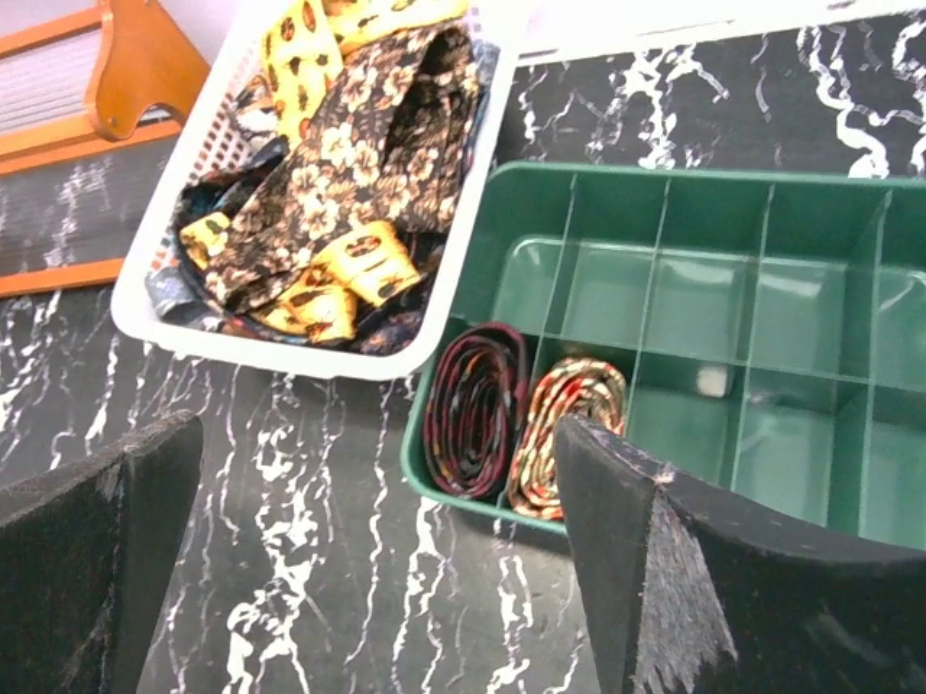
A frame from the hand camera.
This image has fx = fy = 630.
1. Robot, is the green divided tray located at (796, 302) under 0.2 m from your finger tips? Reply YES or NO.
NO
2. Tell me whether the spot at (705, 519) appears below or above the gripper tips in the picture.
below
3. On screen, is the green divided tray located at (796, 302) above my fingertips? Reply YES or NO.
YES
